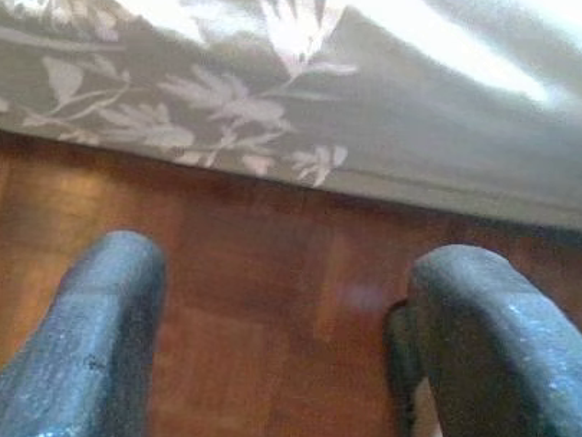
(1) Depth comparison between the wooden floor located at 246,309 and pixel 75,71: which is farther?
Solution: the wooden floor located at 246,309
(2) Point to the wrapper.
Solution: not in frame
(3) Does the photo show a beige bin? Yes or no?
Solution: no
